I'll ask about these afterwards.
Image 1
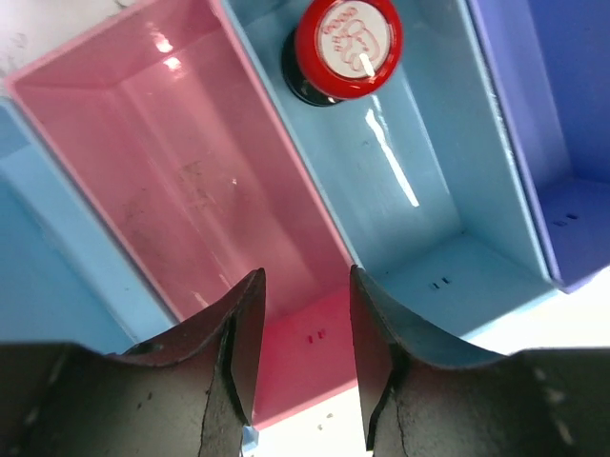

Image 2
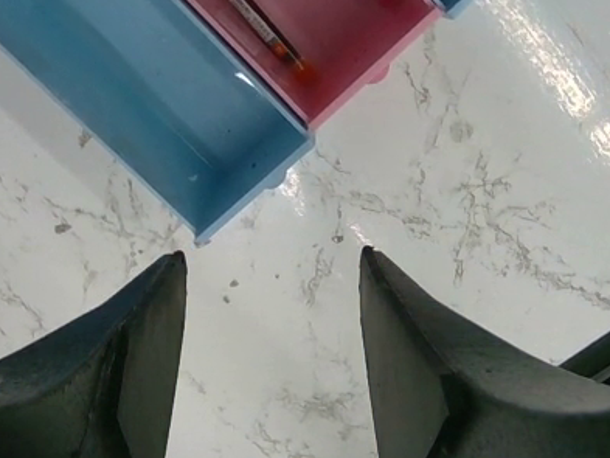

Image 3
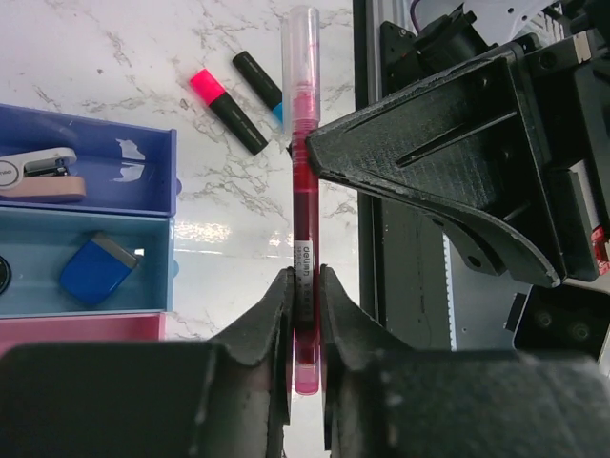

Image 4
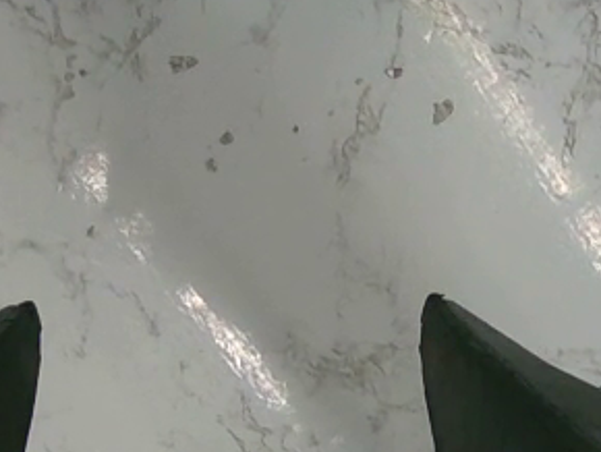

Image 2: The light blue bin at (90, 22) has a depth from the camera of 31.7 centimetres.
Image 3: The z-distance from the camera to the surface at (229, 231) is 40.0 centimetres.
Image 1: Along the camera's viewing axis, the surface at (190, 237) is 20.7 centimetres out.
